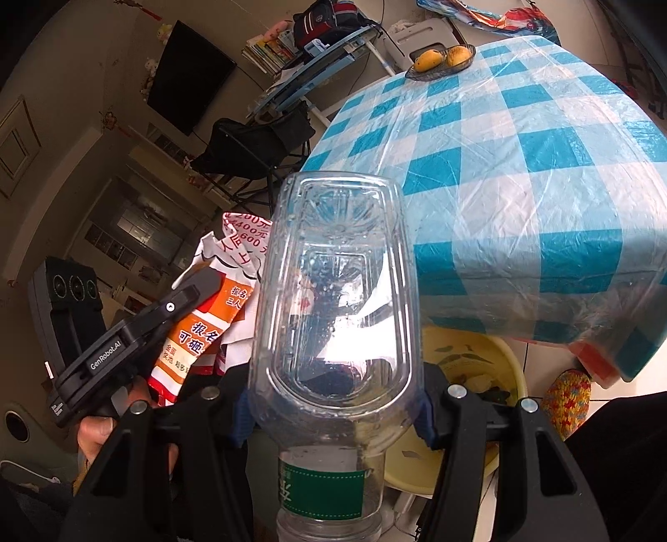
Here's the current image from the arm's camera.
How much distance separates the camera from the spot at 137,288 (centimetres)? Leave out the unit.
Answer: 316.2
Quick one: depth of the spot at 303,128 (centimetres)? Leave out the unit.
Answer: 103.9
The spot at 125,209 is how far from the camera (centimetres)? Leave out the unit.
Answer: 311.1
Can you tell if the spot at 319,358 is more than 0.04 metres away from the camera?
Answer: Yep.
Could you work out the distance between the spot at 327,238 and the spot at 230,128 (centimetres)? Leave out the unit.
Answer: 104.8
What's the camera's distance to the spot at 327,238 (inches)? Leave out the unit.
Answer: 3.3
